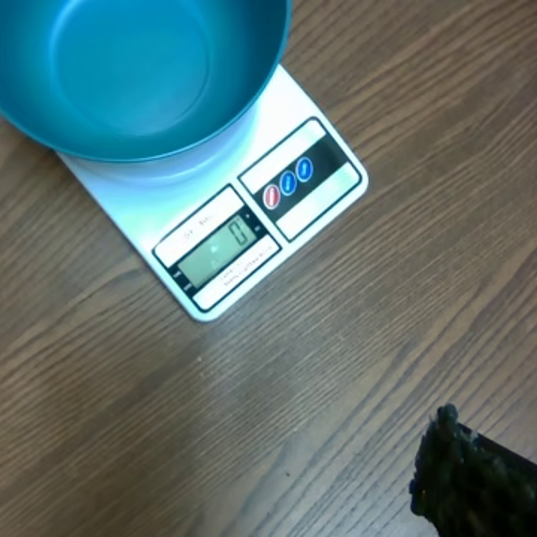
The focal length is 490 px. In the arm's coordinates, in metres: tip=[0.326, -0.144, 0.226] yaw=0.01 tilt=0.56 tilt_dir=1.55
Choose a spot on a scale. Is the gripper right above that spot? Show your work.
Scale: at (220, 208)
Going straight down, the gripper lands at: (186, 356)
Error right in the image ≈ 0.020 m
Error up in the image ≈ 0.097 m
Image right, in the arm's axes = (cos(yaw), sin(yaw)) = (cos(0.01), sin(0.01)) = (1.000, 0.010)
Image up, in the arm's axes = (-sin(yaw), cos(yaw)) = (-0.010, 1.000)
Move = error right × image right + error up × image up = 0.020 × (1.000, 0.010) + 0.097 × (-0.010, 1.000) = (0.019, 0.097) m
Goal = tip + move = (0.326, -0.144) + (0.019, 0.097) = (0.345, -0.047) m
Length of the move = √(0.019² + 0.097²) = 0.099 m
Lined up (within 0.02 m)? 0.099 ≥ 0.02, so no
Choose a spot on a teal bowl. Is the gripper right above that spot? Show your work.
Teal bowl: at (121, 76)
Going straight down, the gripper lands at: (186, 356)
Error right in the image ≈ -0.043 m
Error up in the image ≈ 0.173 m
Image right, in the arm's axes = (cos(yaw), sin(yaw)) = (cos(0.01), sin(0.01)) = (1.000, 0.010)
Image up, in the arm's axes = (-sin(yaw), cos(yaw)) = (-0.010, 1.000)
Move = error right × image right + error up × image up = -0.043 × (1.000, 0.010) + 0.173 × (-0.010, 1.000) = (-0.045, 0.173) m
Goal = tip + move = (0.326, -0.144) + (-0.045, 0.173) = (0.281, 0.029) m
Length of the move = √((-0.045)² + 0.173²) = 0.179 m
Lined up (within 0.02 m)? 0.179 ≥ 0.02, so no
